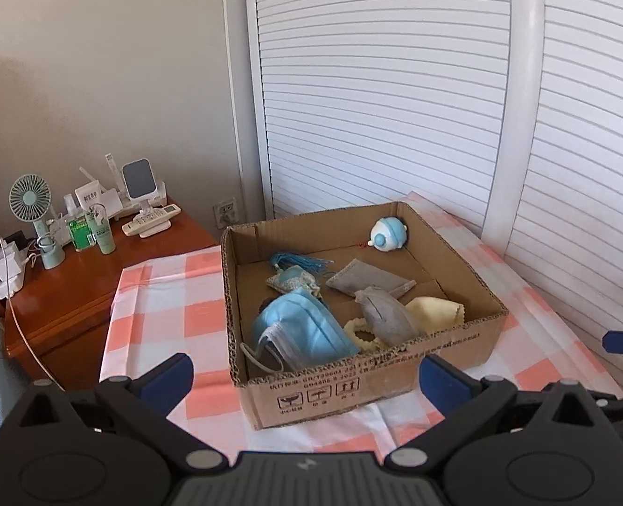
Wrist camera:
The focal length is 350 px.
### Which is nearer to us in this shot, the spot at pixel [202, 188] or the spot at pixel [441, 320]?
The spot at pixel [441, 320].

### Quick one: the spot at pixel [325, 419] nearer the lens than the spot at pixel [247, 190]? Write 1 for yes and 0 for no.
1

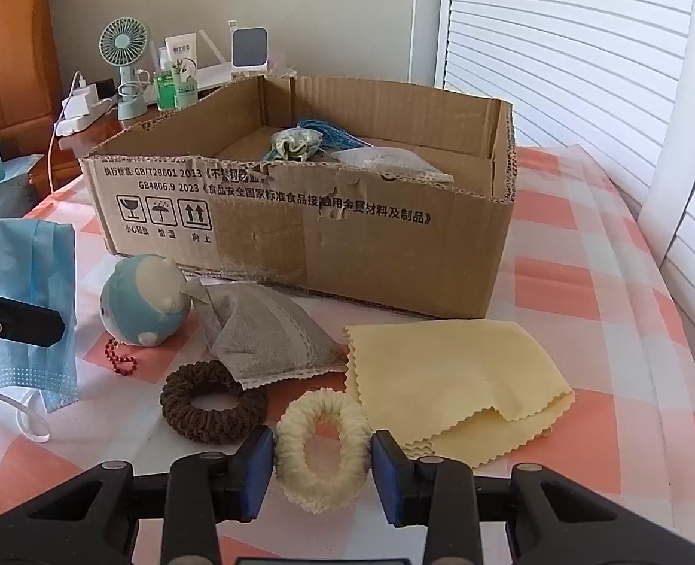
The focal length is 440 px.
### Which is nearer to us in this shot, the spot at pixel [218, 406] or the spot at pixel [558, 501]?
The spot at pixel [558, 501].

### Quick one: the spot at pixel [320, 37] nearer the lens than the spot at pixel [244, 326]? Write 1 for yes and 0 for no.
0

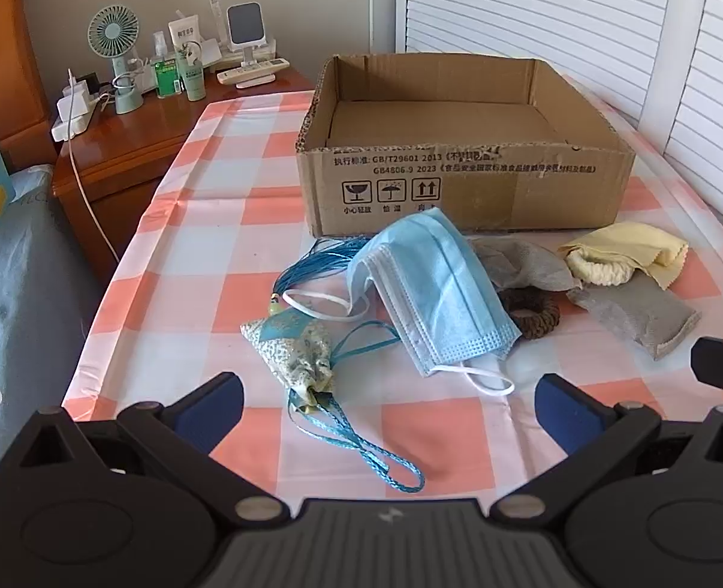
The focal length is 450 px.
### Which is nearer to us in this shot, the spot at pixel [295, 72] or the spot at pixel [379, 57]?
The spot at pixel [379, 57].

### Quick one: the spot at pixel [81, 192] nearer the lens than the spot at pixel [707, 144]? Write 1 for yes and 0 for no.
0

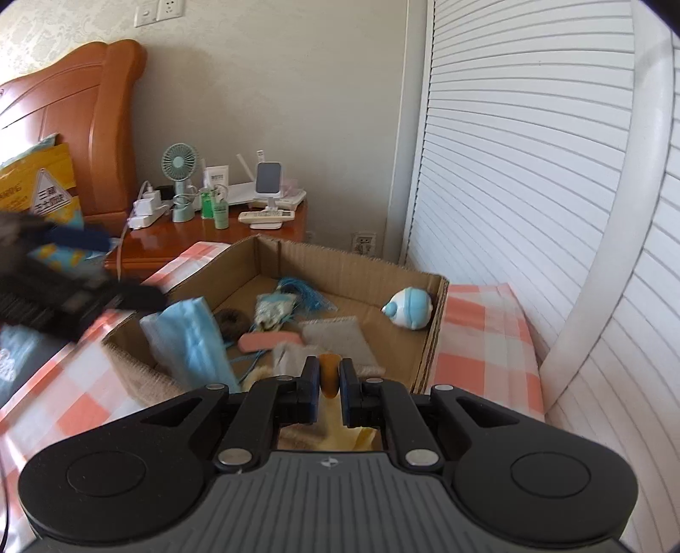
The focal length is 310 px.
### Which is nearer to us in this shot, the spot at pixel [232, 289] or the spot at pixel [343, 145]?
The spot at pixel [232, 289].

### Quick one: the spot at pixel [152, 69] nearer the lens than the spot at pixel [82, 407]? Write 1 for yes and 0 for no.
0

